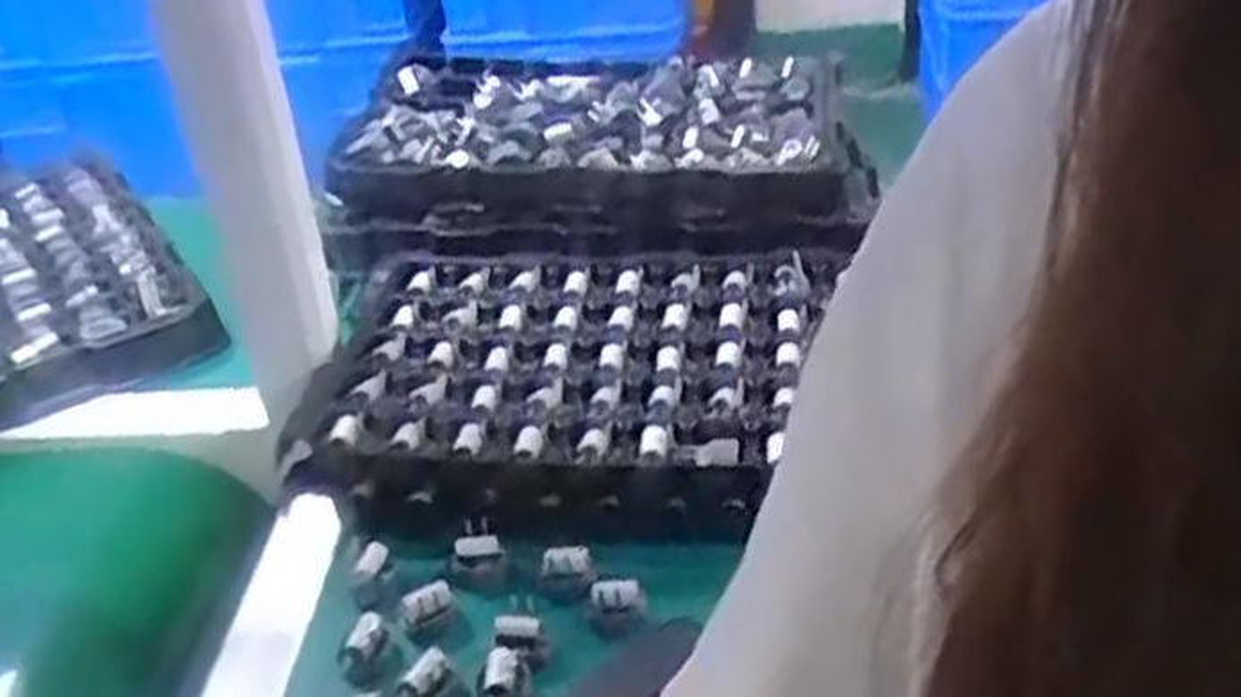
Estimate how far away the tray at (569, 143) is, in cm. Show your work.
Edges: (326, 192), (875, 167)
True size: about 39.2 cm
Apparent size = sqrt((875 - 326)^2 + (192 - 167)^2) = 550 px
Focal length: about 1290 px
Depth = focal length * true size / apparent size = 1290 * 39.2 / 550 = 91.9 cm
